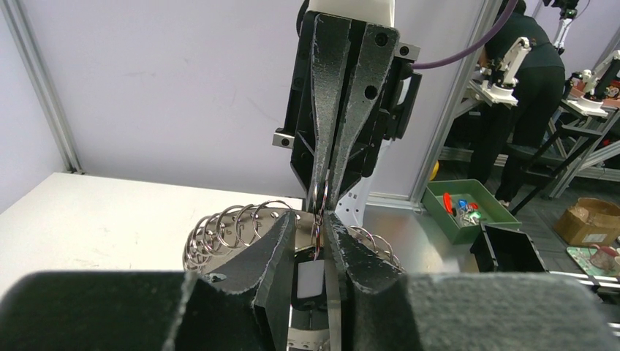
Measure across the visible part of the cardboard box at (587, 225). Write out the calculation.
Actual span ≈ 31.8 cm
Edge pixels: (587, 198), (587, 245)
Span in the image = 245 − 198 = 47 px
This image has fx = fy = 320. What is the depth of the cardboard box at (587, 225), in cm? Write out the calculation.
Depth = focal length × actual span ÷ span in the image = 320 × 31.8 ÷ 47 = 216.5 cm
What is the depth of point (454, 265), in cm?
75.8
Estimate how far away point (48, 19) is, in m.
0.704
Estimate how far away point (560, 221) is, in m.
2.224
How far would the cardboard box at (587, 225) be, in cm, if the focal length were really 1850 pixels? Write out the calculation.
Depth = focal length × actual span ÷ span in the image = 1850 × 31.8 ÷ 47 = 1251.7 cm
